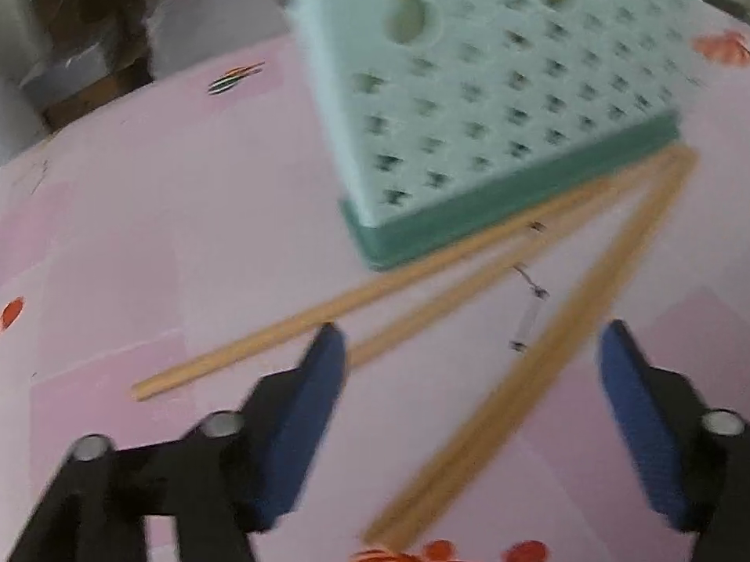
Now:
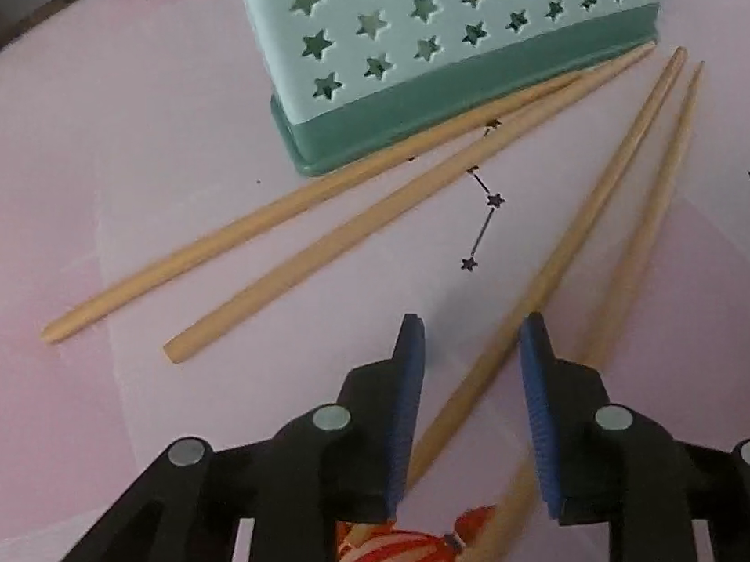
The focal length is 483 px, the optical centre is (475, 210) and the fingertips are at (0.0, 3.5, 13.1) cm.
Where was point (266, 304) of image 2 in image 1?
[344, 378]
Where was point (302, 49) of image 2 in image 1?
[375, 165]
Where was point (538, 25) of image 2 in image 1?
[572, 138]
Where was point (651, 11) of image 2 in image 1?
[671, 116]
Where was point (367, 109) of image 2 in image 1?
[429, 214]
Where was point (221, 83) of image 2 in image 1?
[290, 182]
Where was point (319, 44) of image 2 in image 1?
[388, 160]
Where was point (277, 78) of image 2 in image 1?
[354, 188]
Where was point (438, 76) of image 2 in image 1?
[489, 185]
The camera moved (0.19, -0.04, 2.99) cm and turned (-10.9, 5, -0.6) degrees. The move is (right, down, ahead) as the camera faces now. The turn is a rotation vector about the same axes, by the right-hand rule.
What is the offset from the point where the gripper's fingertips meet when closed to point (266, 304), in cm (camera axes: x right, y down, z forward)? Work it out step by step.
Match in image 1: (344, 378)
Lens distortion: too large to triangulate
Depth by eye ≈ 13.8 cm
Right of the camera ≈ -6.5 cm
Down from the camera ≈ 2.9 cm
Offset = (right, down, depth) − fingertips = (-6.5, 2.9, 13.8) − (0.0, 3.5, 13.1) = (-6.5, -0.6, 0.7) cm
Is that point where the fingertips would close? no
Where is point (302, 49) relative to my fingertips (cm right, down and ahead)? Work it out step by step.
Match in image 1: (375, 165)
Lens distortion: too large to triangulate
Depth by eye ≈ 13.3 cm
Right of the camera ≈ -5.2 cm
Down from the camera ≈ -4.8 cm
Offset = (right, down, depth) − fingertips = (-5.2, -4.8, 13.3) − (0.0, 3.5, 13.1) = (-5.2, -8.3, 0.2) cm
Is that point where the fingertips would close? no
